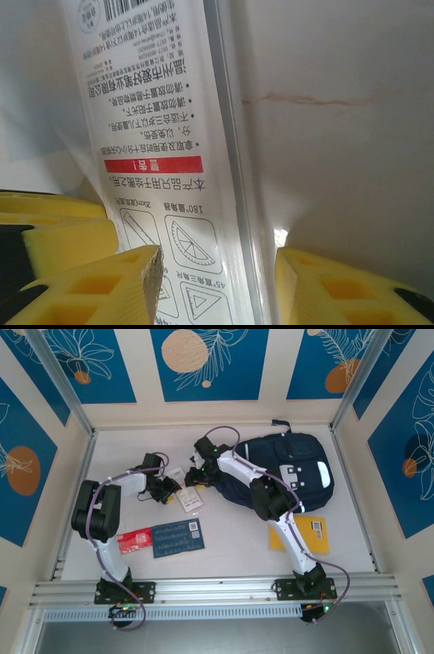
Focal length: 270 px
[INFO] point (368, 159) range from camera: 70 mm
[INFO] the packet seen at (157, 135) range from camera: 102 mm
[INFO] point (55, 266) range from camera: 90 mm
[INFO] point (64, 78) range from camera: 136 mm
[INFO] point (334, 170) range from camera: 75 mm
[INFO] point (375, 70) range from camera: 64 mm
[INFO] sensor-to-point (179, 33) distance: 86 mm
